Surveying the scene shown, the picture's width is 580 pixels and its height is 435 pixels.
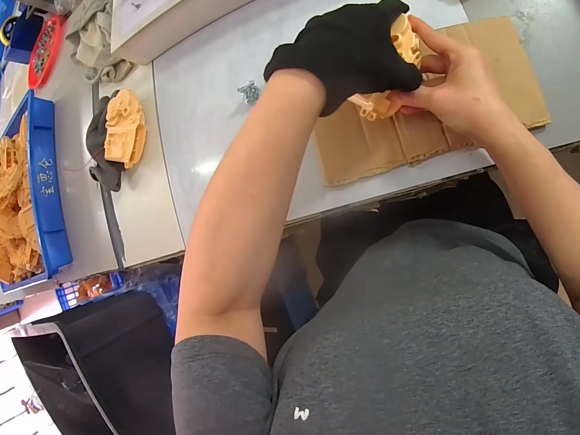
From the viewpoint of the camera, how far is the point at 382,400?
17.3cm

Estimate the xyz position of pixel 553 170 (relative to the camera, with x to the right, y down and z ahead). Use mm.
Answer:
(200, -37, 188)

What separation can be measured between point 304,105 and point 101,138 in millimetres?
371

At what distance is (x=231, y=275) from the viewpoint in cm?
21.9

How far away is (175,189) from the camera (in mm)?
404

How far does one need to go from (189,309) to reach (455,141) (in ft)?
0.908

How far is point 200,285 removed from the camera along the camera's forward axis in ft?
0.732

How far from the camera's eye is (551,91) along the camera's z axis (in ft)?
0.768

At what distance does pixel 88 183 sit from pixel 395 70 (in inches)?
19.79

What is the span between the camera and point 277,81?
0.655 ft

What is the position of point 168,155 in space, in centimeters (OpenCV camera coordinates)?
(-16.5, -7.9, 40.5)

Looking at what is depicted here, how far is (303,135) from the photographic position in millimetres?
203

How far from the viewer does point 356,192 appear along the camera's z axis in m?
0.321

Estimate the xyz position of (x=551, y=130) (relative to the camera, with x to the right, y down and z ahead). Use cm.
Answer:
(26.1, -9.1, 24.2)

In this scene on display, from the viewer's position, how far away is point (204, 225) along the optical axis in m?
0.221
